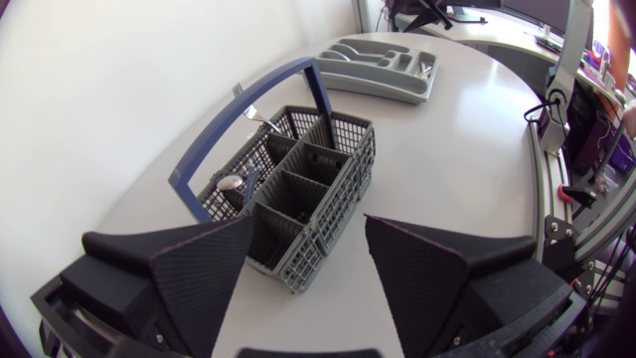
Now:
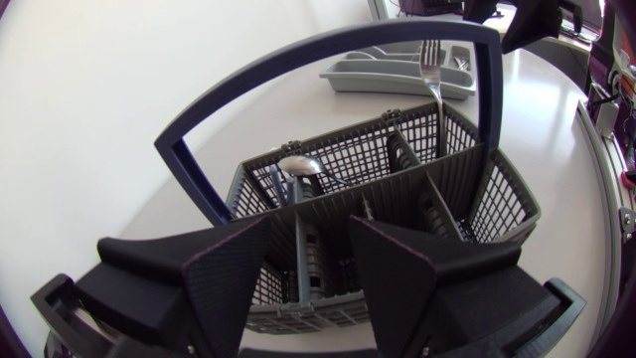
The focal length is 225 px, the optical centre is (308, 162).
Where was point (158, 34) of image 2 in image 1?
[154, 25]
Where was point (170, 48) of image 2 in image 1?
[164, 38]
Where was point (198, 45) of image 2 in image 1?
[189, 36]
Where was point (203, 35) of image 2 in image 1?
[194, 27]
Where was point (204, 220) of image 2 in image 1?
hidden
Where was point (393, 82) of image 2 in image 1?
[356, 84]
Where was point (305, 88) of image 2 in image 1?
hidden
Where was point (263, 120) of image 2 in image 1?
hidden
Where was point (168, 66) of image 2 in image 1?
[162, 55]
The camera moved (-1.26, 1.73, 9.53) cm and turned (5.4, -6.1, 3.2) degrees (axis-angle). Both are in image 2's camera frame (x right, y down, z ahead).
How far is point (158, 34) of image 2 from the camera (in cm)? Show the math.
In image 1: (154, 25)
Lens distortion: too large to triangulate
Depth ≈ 42.1 cm
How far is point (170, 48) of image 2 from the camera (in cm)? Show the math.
In image 1: (164, 38)
Lens distortion: too large to triangulate
Depth ≈ 46.1 cm
